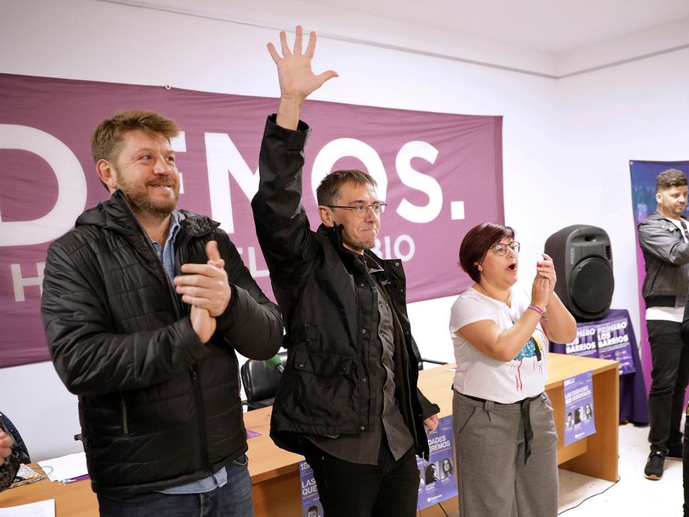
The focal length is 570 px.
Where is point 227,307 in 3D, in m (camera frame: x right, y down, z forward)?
(-0.25, 0.10, 1.23)

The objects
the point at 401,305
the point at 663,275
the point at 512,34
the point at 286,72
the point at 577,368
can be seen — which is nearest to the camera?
the point at 286,72

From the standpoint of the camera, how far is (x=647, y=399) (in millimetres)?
4337

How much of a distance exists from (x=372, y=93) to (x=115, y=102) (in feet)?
5.81

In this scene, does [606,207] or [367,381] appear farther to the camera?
[606,207]

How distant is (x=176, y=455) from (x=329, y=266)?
680 mm

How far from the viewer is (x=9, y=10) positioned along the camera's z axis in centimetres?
271

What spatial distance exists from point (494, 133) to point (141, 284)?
3993mm

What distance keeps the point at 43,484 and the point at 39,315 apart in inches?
44.7

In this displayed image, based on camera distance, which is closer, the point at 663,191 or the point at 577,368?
the point at 577,368

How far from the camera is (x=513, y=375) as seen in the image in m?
1.96

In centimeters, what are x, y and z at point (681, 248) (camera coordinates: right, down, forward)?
(209, -6, 346)

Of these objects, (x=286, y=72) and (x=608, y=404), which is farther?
(x=608, y=404)

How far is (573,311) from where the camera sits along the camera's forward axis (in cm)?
397

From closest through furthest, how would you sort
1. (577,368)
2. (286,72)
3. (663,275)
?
(286,72)
(577,368)
(663,275)

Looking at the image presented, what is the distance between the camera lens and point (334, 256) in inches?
67.1

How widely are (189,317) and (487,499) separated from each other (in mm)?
1311

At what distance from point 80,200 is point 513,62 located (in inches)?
145

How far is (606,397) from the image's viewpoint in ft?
10.6

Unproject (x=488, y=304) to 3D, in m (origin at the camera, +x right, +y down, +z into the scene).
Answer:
(0.51, 0.16, 2.01)

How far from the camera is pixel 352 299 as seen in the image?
5.42ft

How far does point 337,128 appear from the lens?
381cm

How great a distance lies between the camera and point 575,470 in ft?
11.3
